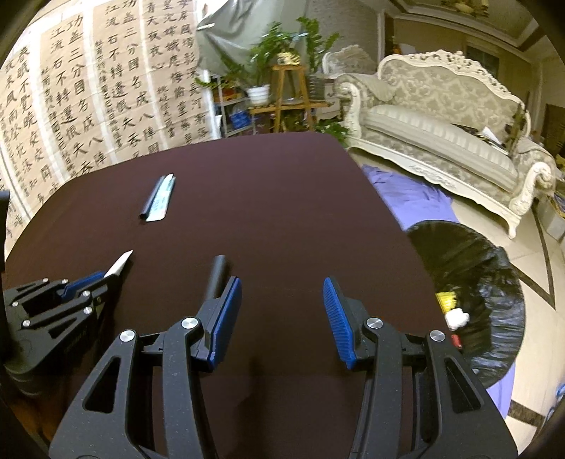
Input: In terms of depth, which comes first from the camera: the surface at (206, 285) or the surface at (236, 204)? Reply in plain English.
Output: When the surface at (206, 285) and the surface at (236, 204) are compared by distance to the camera, the closer is the surface at (206, 285).
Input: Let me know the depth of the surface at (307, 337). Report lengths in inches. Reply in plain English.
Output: In this image, the depth of the surface at (307, 337) is roughly 5.1 inches.
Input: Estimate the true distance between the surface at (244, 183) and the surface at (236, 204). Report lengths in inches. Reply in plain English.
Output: The distance separating the surface at (244, 183) and the surface at (236, 204) is roughly 1.7 inches.
